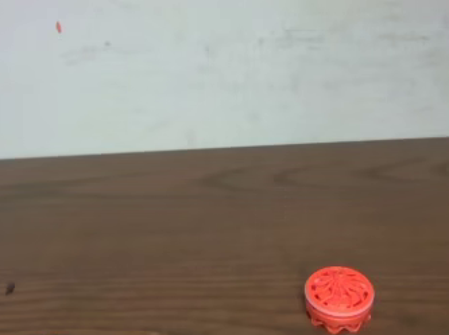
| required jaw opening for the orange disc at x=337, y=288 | 0.049 meters |
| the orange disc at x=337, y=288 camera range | 0.332 meters |
